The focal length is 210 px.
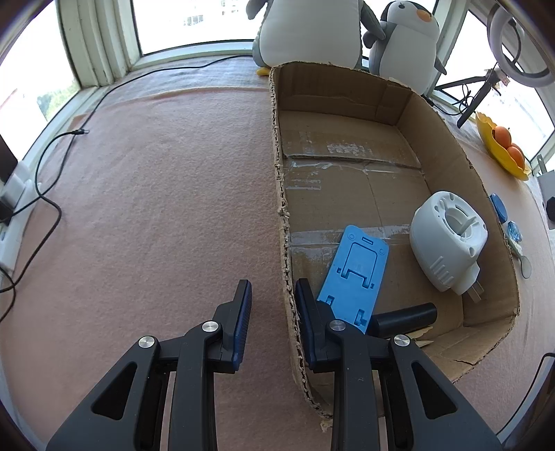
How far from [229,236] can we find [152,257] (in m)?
0.060

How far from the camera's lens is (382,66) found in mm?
255

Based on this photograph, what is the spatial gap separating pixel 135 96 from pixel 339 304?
15.59 inches

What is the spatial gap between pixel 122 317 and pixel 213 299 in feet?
0.237

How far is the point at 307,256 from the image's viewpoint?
14.2 cm

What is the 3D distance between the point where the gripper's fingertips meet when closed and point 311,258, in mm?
33

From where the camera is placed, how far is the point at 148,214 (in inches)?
6.01

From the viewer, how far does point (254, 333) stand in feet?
0.399

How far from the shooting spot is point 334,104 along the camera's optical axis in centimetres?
20.7

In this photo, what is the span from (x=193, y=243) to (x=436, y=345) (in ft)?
0.655

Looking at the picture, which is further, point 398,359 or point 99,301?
point 99,301

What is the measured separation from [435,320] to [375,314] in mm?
52

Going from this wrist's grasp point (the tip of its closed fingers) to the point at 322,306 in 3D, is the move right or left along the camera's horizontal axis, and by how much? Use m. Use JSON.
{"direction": "right", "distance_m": 0.023}

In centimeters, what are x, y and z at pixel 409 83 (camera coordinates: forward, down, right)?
(26.0, -27.2, 24.9)

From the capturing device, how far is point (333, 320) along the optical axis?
0.276ft

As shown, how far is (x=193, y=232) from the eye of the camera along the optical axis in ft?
0.487

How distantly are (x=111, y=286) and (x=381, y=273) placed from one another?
19.6 centimetres

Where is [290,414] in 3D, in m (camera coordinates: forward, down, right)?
(0.098, 0.115, 0.010)

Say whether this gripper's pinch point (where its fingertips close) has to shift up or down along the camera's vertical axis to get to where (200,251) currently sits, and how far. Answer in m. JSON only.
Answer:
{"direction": "up", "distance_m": 0.021}

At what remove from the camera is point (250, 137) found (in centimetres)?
19.6

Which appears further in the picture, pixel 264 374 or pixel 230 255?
pixel 230 255

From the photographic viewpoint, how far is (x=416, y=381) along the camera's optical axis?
45 millimetres

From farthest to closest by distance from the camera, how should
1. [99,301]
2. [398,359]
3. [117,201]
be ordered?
1. [117,201]
2. [99,301]
3. [398,359]

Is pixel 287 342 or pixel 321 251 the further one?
pixel 321 251

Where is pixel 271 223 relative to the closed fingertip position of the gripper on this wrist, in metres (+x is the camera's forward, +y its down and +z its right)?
(0.025, -0.041, -0.001)

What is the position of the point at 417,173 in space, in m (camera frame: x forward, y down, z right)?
(0.188, -0.064, 0.156)

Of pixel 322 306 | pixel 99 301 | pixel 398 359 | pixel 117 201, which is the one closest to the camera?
pixel 398 359
